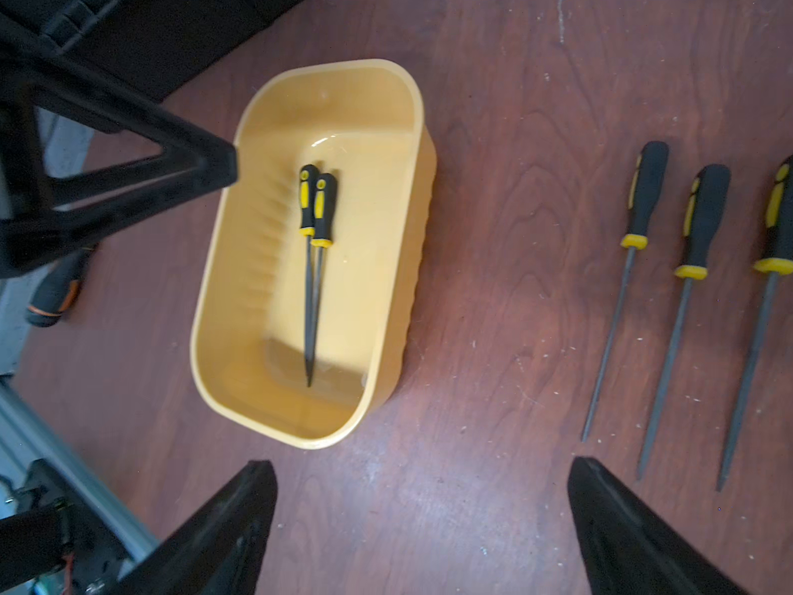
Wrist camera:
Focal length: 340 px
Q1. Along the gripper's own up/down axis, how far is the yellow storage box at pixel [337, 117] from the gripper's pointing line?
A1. Should be 3 inches up.

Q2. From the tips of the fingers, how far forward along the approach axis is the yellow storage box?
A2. Approximately 10 inches.

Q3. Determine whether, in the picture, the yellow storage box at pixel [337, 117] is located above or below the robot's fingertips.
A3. The yellow storage box at pixel [337, 117] appears above the robot's fingertips in the picture.

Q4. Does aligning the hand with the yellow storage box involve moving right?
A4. no

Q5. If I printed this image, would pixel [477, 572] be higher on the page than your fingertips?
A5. No.

